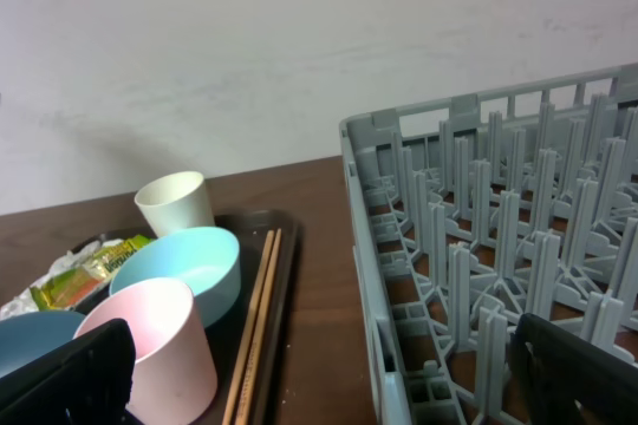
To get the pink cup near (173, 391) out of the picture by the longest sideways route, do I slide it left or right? right
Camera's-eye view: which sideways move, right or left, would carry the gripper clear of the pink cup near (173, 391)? right
